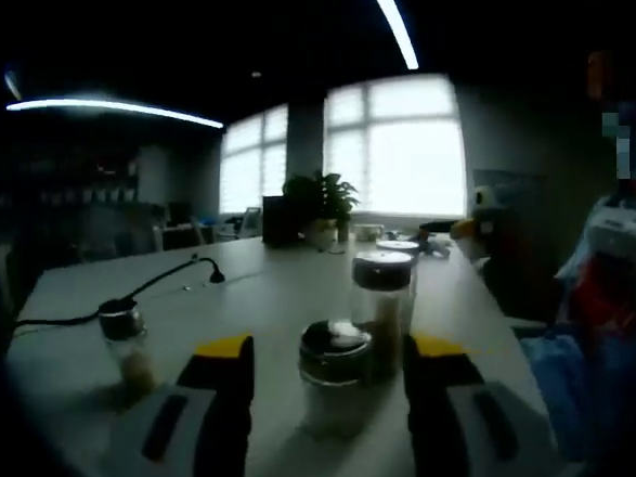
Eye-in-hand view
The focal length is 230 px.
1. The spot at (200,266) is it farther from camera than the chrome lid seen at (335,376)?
yes
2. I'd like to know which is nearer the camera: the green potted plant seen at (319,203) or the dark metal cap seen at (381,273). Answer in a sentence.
The dark metal cap is closer.
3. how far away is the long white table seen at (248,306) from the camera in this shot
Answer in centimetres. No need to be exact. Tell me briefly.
Maybe 38 cm.
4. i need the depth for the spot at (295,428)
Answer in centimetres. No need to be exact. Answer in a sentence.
I'd estimate 13 cm.
